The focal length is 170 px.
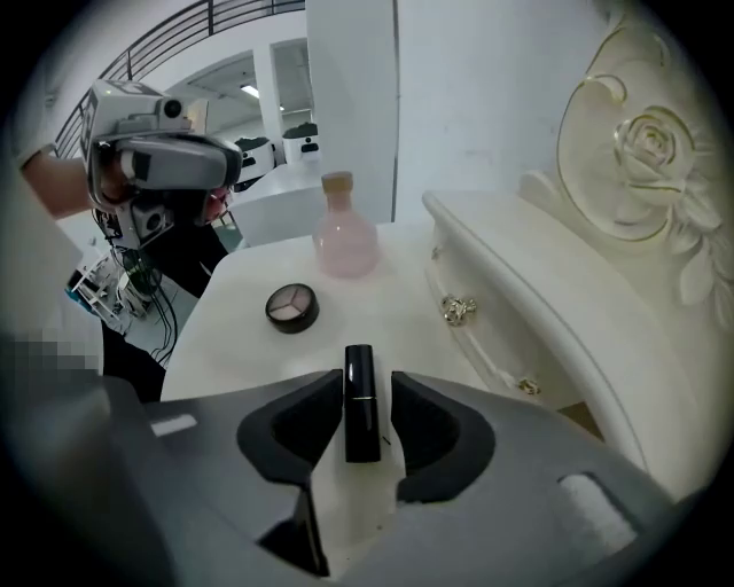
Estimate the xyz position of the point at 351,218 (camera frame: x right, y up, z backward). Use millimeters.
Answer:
(-16, 71, -168)

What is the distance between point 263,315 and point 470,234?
193mm

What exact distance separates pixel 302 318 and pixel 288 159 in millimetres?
1926

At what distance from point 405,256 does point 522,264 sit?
0.500 feet

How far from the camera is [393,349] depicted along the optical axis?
0.136 metres

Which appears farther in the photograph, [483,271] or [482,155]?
[482,155]

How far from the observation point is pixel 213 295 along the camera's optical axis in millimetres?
186

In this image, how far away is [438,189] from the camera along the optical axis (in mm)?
347

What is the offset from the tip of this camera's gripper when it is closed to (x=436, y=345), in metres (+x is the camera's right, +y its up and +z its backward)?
(0.065, 0.005, -0.029)

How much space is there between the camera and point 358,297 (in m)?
0.174

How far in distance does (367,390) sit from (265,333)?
0.110m

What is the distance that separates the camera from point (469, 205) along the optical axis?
0.124 m

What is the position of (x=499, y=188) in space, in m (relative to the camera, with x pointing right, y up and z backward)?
(0.194, 0.146, -0.196)

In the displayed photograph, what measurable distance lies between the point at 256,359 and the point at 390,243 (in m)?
0.212

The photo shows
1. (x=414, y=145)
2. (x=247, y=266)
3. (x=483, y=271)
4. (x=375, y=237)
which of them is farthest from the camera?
(x=414, y=145)

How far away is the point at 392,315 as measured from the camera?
0.158 metres

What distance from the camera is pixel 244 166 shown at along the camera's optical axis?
132.2 centimetres

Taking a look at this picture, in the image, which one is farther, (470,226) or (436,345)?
(436,345)

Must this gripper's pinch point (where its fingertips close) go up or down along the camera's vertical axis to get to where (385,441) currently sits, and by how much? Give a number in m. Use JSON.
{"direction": "down", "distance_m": 0.047}

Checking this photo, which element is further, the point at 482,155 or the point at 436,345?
the point at 482,155

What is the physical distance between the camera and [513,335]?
3.15 inches

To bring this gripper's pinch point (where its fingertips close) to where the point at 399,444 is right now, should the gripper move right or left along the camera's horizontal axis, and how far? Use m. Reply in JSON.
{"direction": "right", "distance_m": 0.028}

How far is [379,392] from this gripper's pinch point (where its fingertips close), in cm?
2.8

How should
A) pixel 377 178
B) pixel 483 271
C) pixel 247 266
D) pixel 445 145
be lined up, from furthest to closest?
pixel 377 178
pixel 445 145
pixel 247 266
pixel 483 271

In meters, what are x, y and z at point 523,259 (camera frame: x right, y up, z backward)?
(0.085, 0.015, -0.074)

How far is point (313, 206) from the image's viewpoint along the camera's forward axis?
1.839ft
